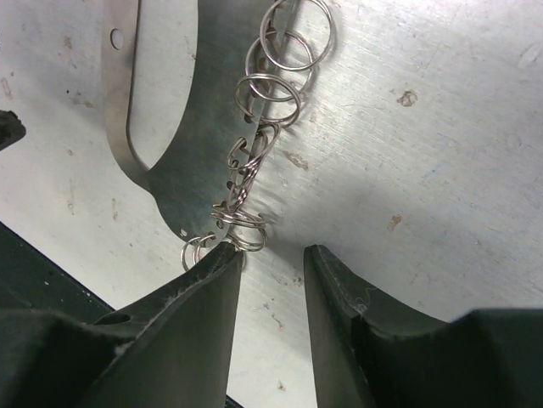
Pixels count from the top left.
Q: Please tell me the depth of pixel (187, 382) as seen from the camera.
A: 6.8 cm
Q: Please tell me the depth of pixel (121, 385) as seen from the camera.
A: 4.8 cm
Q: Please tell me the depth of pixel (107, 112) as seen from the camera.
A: 17.5 cm
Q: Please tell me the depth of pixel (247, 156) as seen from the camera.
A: 14.6 cm
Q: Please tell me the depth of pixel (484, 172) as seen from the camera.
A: 11.2 cm
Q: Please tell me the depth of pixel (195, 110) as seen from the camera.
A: 15.0 cm
